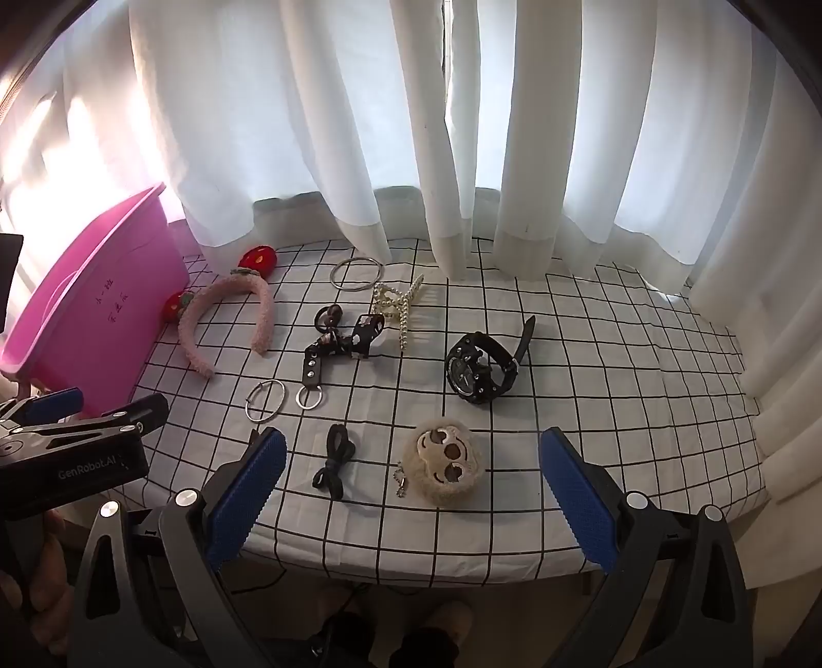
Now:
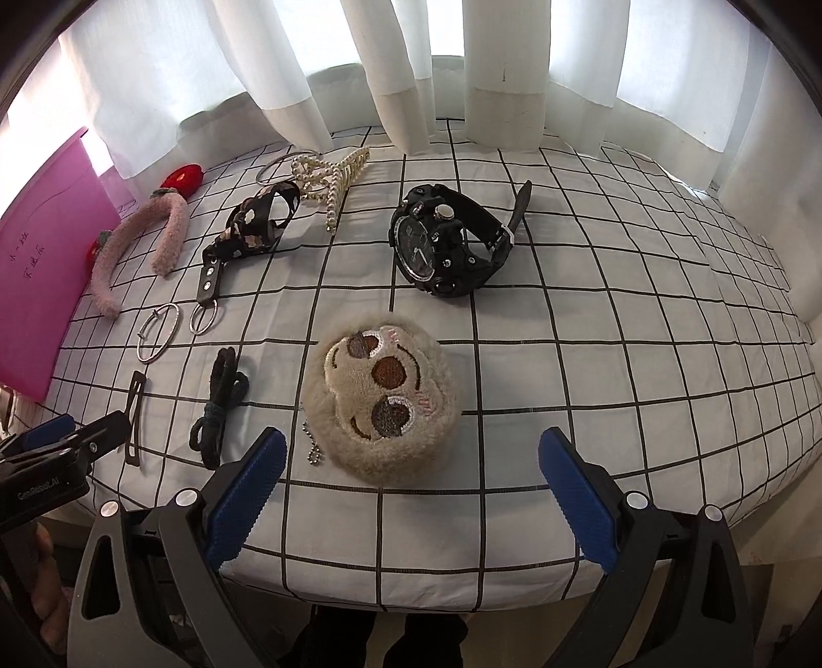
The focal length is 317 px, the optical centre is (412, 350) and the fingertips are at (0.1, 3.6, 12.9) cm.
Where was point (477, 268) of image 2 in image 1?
[496, 393]
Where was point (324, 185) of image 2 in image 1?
[396, 310]
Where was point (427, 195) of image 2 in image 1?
[471, 343]
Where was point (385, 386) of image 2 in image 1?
[451, 458]
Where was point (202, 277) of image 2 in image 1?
[305, 366]
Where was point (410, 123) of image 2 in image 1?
[455, 258]
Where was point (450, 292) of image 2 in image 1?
[479, 402]
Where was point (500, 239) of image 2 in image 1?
[511, 367]
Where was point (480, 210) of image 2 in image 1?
[501, 350]
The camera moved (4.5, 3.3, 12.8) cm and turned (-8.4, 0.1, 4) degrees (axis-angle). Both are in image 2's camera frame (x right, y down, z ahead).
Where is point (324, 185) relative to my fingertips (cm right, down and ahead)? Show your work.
Same point in image 1: (396, 310)
Lens distortion: too large to triangulate
Depth ≈ 22.6 cm
Right of the camera ≈ -7.1 cm
Down from the camera ≈ -13.4 cm
From the fingertips = (right, down, depth) − fingertips = (-7.1, -13.4, 22.6) − (0.1, 3.6, 12.9) = (-7.2, -17.0, 9.7) cm
Is that point where the fingertips would close? no
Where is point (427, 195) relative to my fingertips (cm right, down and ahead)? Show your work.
Same point in image 1: (471, 343)
Lens distortion: too large to triangulate
Depth ≈ 16.0 cm
Right of the camera ≈ 0.8 cm
Down from the camera ≈ -8.6 cm
From the fingertips = (right, down, depth) − fingertips = (0.8, -8.6, 16.0) − (0.1, 3.6, 12.9) = (0.7, -12.2, 3.1) cm
Is that point where the fingertips would close? no
